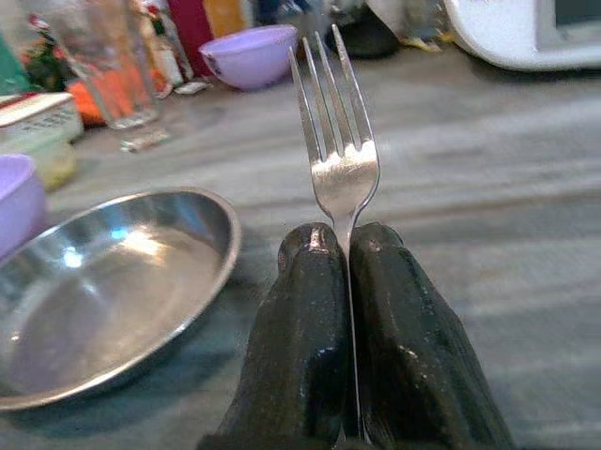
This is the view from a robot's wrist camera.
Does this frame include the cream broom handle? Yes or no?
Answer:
No
